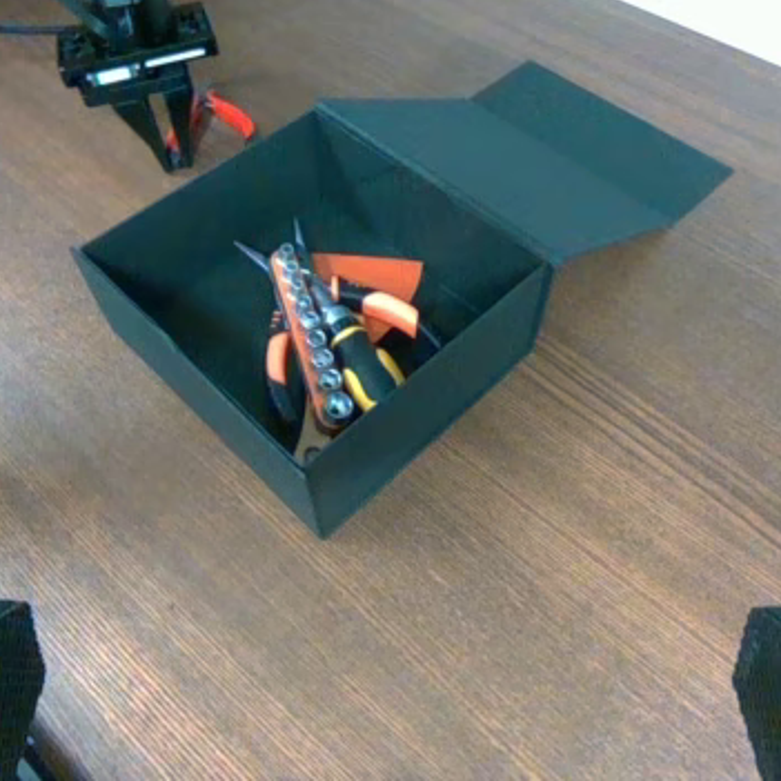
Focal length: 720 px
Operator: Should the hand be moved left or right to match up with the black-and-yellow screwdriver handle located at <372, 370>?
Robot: left
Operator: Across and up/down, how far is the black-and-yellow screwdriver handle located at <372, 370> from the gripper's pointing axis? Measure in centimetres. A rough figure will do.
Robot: left by 1 centimetre and down by 9 centimetres
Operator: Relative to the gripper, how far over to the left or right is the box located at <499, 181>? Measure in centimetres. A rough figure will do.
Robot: right by 7 centimetres
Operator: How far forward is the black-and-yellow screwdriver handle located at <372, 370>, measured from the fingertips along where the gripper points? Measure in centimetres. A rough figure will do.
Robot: ~30 centimetres
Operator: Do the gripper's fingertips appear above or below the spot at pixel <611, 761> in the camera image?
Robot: above
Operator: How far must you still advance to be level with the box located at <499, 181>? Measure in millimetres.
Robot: ~403 millimetres
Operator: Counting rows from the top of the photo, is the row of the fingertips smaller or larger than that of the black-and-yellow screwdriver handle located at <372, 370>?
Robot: larger
